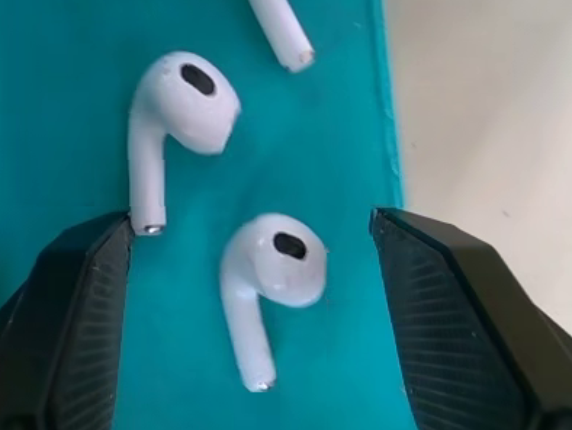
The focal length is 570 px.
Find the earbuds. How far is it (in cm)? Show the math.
Position in the image: (263, 278)
Opposite edges: (232, 346), (300, 223)
Apparent size = sqrt((300 - 232)^2 + (346 - 223)^2) = 141 px
True size ≈ 2.7 cm
Distance from the camera = focal length * true size / apparent size = 570 * 2.7 / 141 = 10.9 cm
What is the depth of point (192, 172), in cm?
11.1
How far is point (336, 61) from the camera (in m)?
0.115
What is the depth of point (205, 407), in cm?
11.3
